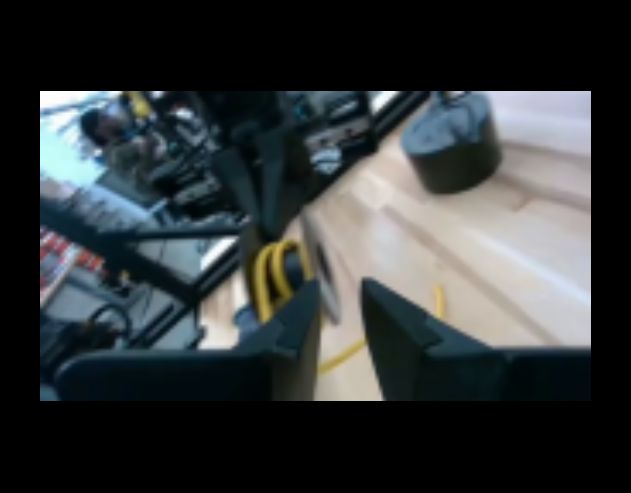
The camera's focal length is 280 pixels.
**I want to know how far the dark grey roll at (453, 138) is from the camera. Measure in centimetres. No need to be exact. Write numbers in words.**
Thirty-one centimetres.

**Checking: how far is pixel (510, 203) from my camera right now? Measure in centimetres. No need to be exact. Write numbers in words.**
Thirty centimetres.

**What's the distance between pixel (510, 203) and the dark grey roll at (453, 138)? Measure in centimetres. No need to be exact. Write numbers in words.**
Nine centimetres.

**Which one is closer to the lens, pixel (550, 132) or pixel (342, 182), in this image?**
Pixel (550, 132).

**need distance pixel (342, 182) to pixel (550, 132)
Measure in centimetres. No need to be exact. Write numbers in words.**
Thirty-two centimetres.

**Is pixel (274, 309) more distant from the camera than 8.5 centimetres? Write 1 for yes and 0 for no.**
1

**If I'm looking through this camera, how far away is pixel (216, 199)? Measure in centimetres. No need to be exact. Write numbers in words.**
Twenty-five centimetres.

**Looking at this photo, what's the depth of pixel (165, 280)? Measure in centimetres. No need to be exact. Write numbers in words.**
Fifty-seven centimetres.

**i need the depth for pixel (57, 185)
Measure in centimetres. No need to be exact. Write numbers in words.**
Three hundred sixty-one centimetres.

